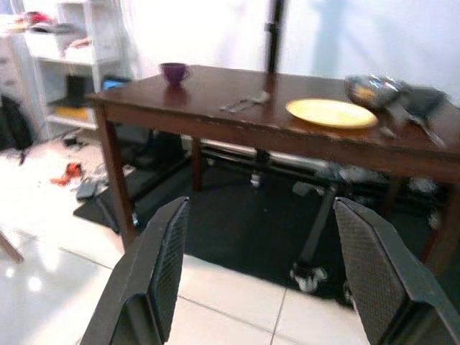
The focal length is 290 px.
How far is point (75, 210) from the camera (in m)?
1.330
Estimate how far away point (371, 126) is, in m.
0.641
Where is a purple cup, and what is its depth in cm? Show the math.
Location: (176, 72)
Edge pixels: (164, 78), (186, 65)
Size in the image = √((186 - 164)² + (78 - 65)²) = 26 px
Physical size ≈ 8.2 cm
Distance = focal length × physical size / size in the image = 290 × 8.2 / 26 = 91.5 cm
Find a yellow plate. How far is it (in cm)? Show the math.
Location: (329, 113)
Edge pixels: (286, 105), (377, 121)
Size in the image = √((377 - 286)² + (121 - 105)²) = 92 px
Physical size ≈ 20.9 cm
Distance = focal length × physical size / size in the image = 290 × 20.9 / 92 = 65.9 cm
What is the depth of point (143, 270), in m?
0.071
